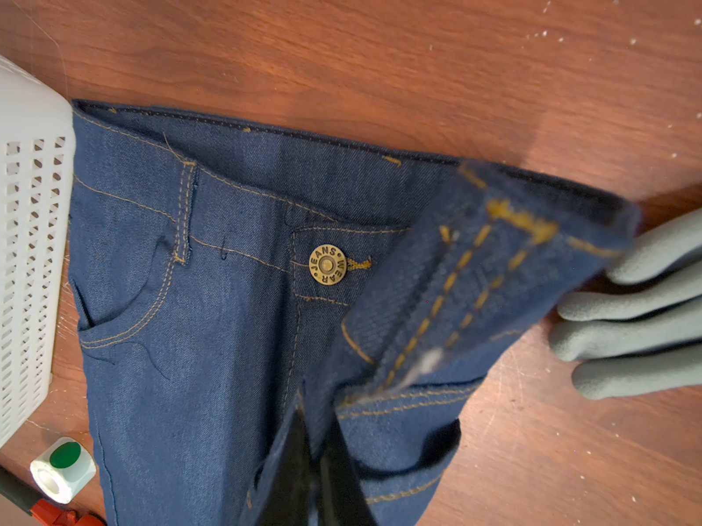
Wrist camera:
Could you estimate how far point column 76, row 164 is from the camera, in centimetres? A rough figure will do.

About 17 centimeters from the camera.

Okay, point column 654, row 353 versus point column 152, row 384: which one's closer to the camera?

Point column 654, row 353, it seems.

depth from camera for point column 160, row 335
(in centimetres) A rough figure will do.

20 centimeters, roughly.

